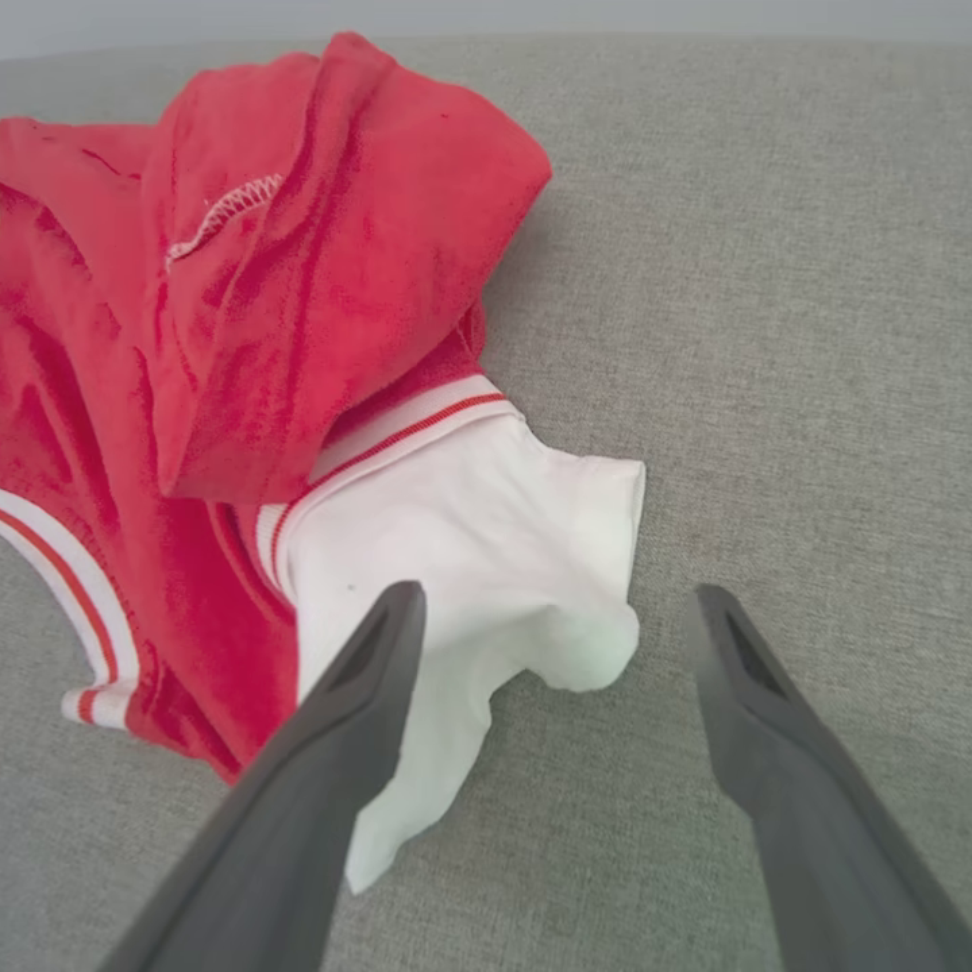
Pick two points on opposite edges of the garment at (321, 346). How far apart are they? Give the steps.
Actual span ≈ 20.2 cm
Edge pixels: (48, 584), (542, 154)
Span in pixels = √((542 - 48)² + (584 - 154)²) = 655 px
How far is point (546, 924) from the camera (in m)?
0.154
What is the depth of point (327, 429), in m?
0.160
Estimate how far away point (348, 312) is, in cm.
16.1
